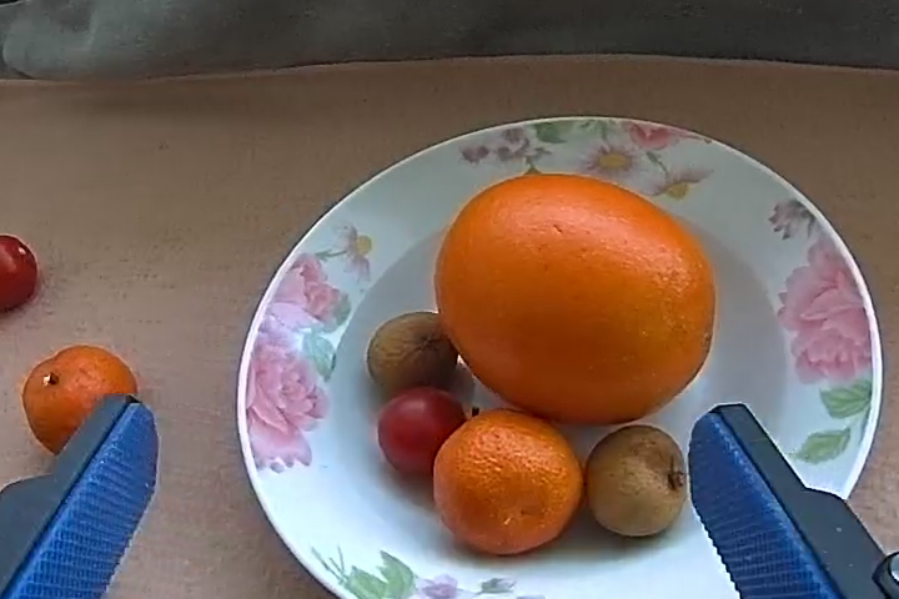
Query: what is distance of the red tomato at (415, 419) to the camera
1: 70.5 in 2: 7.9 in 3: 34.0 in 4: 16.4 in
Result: 2
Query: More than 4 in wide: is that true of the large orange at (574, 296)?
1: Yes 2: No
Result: 2
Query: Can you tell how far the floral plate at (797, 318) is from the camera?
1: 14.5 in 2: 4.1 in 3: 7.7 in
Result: 3
